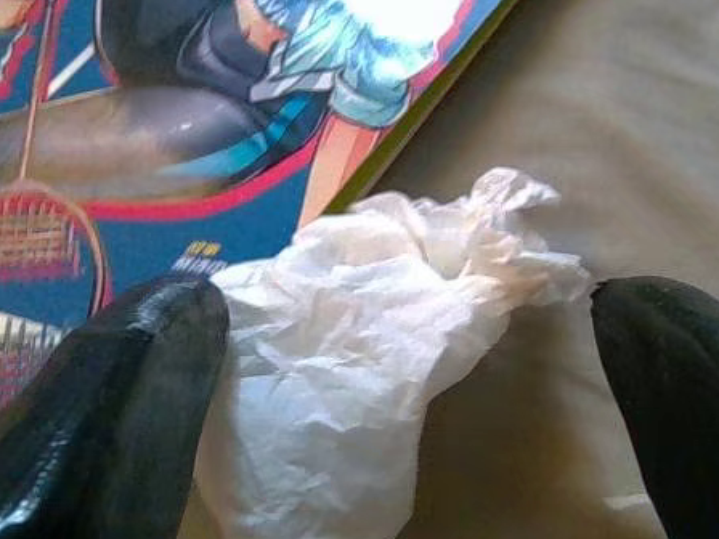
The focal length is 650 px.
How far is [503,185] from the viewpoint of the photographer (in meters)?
0.10

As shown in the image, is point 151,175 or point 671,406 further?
point 151,175

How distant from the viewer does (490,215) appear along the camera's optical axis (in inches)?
4.03

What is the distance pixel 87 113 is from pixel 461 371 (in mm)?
89

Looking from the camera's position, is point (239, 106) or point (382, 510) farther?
point (239, 106)

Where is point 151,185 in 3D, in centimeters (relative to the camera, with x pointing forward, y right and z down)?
(12.1, -3.8, -1.6)

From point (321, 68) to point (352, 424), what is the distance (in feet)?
0.23

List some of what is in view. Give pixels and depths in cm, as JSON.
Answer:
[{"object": "crumpled tissue", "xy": [361, 361], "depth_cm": 9.3}]

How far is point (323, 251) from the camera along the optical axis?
10.4cm

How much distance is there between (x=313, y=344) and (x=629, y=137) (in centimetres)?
7.7

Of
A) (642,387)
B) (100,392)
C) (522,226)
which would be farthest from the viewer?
(522,226)

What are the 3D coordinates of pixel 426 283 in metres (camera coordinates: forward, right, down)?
(0.098, 0.010, 0.002)

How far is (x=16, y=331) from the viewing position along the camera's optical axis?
116 millimetres

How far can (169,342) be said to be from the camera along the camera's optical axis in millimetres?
77

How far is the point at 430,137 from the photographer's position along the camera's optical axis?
0.13 metres

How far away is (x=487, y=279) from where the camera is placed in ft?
0.32

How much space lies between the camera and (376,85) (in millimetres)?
121

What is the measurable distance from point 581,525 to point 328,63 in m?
0.09
